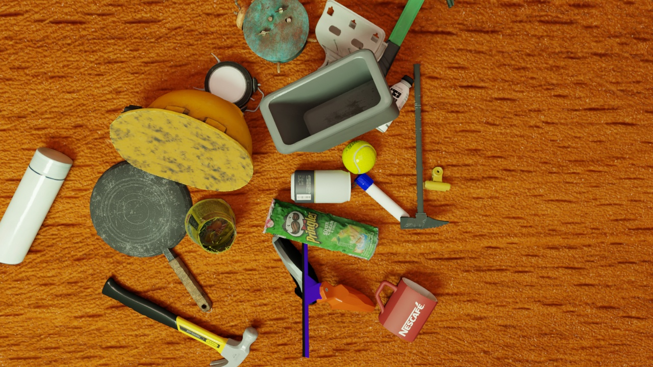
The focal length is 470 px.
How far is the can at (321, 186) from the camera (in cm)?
91.8
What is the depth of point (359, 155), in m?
0.879
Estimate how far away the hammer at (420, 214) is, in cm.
92.2
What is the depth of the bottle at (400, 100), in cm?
91.0
